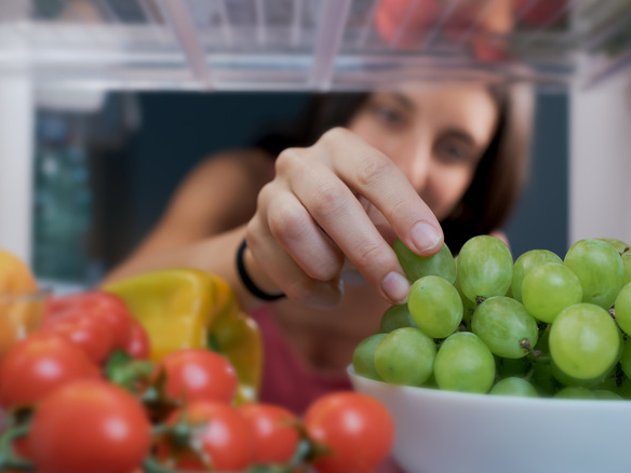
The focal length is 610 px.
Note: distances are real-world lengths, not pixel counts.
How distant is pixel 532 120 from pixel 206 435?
34.0 inches

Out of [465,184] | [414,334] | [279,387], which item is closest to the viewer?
[414,334]

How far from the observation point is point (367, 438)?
26cm

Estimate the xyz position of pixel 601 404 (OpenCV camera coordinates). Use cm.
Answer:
(13, 8, 28)

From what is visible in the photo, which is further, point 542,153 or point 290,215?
point 542,153

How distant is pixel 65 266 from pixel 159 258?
7.2 inches

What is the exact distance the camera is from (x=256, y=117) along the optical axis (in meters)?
0.98

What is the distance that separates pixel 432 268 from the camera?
39cm

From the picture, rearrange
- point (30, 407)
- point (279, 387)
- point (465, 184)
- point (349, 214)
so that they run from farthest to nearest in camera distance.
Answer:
point (279, 387)
point (465, 184)
point (349, 214)
point (30, 407)

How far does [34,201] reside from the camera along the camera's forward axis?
95 centimetres

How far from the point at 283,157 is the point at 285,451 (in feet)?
0.98

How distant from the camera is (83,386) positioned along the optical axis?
0.21 metres

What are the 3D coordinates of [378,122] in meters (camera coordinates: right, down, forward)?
(0.07, -0.13, 0.71)

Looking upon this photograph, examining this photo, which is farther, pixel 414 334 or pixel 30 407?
pixel 414 334

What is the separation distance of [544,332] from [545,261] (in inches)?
1.8

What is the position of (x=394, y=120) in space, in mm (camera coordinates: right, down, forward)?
(93, -136, 715)

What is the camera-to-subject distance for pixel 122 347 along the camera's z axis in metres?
0.48

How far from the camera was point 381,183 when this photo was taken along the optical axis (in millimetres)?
441

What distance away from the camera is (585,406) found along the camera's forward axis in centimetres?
28

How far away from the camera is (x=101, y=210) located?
3.15 ft

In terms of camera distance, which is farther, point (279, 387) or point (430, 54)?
point (279, 387)

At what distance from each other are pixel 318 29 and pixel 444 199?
0.27 metres

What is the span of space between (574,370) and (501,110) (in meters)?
0.59
